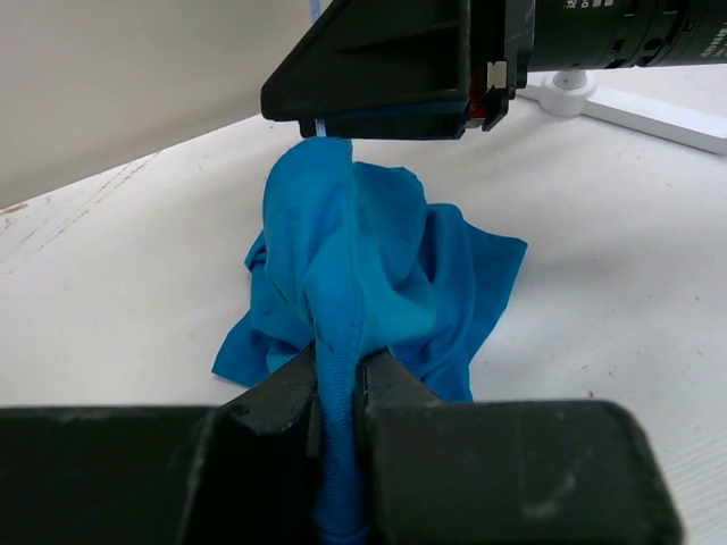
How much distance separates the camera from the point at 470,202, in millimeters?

Approximately 455mm

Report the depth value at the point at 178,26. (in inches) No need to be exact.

Approximately 20in

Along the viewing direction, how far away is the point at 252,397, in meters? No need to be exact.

Approximately 0.08m

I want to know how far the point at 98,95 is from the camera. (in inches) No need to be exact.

Approximately 21in

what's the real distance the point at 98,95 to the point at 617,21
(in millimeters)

Approximately 576mm

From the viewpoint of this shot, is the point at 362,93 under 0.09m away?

No

